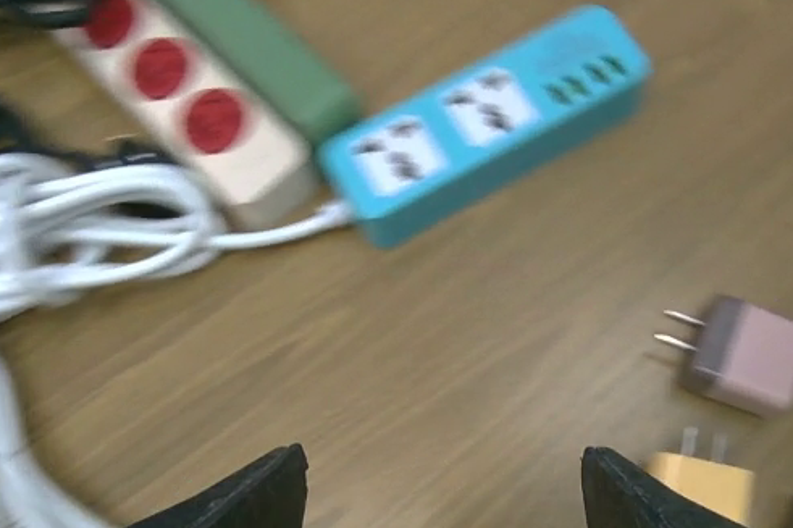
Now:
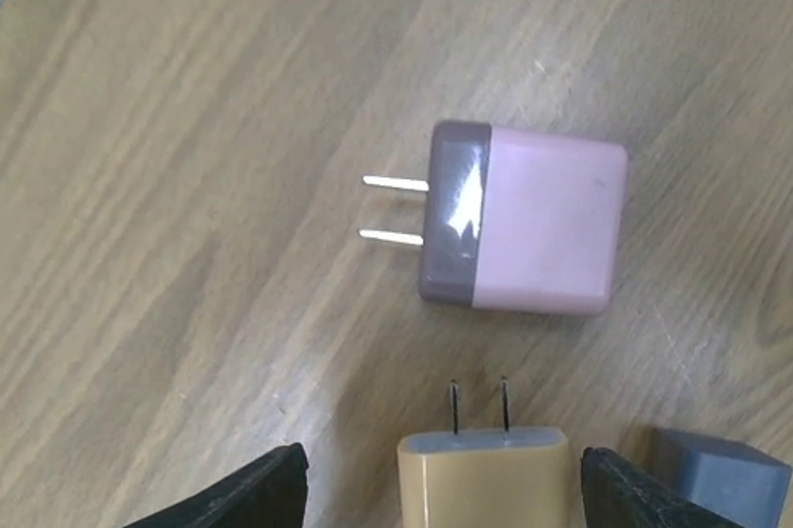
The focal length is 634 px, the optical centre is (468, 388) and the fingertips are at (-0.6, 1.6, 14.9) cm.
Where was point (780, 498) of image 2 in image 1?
out of view
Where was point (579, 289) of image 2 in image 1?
[775, 393]
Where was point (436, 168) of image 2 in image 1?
[715, 312]
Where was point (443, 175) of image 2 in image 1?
[714, 317]
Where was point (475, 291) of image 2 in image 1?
[717, 378]
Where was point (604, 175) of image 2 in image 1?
out of view
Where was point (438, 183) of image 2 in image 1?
[711, 321]
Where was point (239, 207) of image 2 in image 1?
[588, 312]
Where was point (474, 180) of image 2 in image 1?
[731, 323]
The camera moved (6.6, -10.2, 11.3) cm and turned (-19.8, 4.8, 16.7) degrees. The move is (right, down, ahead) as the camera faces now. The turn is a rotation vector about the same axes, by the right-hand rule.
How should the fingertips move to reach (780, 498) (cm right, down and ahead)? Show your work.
Same point in image 1: out of view, so can't triangulate
Depth by eye ≈ 14.9 cm
Right of the camera = (x - centre x) * depth / focal length = (780 - 468) * 14.9 / 634 = 7.3 cm
Down from the camera = (y - centre y) * depth / focal length = (498 - 388) * 14.9 / 634 = 2.6 cm
Offset = (right, down, depth) - fingertips = (7.3, 2.6, 14.9) - (-0.6, 1.6, 14.9) = (7.9, 1.0, 0.0) cm
Between the fingers? no
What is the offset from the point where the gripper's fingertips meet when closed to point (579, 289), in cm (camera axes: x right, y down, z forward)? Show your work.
Same point in image 1: (775, 393)
Lens distortion: small
Corrected for the turn = (775, 393) rotated by (19.8, -4.8, -16.7) degrees = (690, 85)
Shift in y = 85 - 289 = -204 px
Pixels from centre = 85 - 388 = -303 px
Depth = (focal length * move down - pixels from centre * move ahead) / shift = (634 * (-10.2) - (-303) * 11.3) / (-204) = (-6466.8 - (-3423.9)) / (-204) = -3042.9 / (-204) = 14.9 cm
Right of the camera = (x - centre x) * depth / focal length = (579 - 468) * 14.9 / 634 = 2.6 cm
Down from the camera = (y - centre y) * depth / focal length = (289 - 388) * 14.9 / 634 = -2.3 cm
Offset = (right, down, depth) - fingertips = (2.6, -2.3, 14.9) - (-0.6, 1.6, 14.9) = (3.2, -3.9, 0.0) cm
Between the fingers? no
